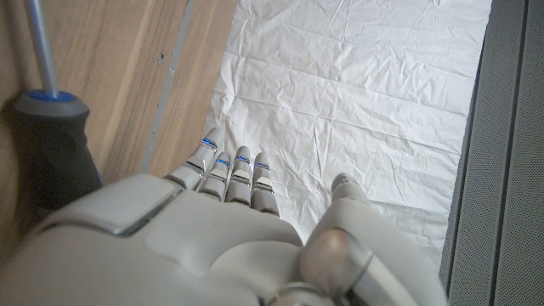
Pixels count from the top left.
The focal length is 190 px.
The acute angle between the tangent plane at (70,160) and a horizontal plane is 34 degrees.
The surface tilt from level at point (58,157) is 54 degrees.
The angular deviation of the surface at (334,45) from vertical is 1 degree.
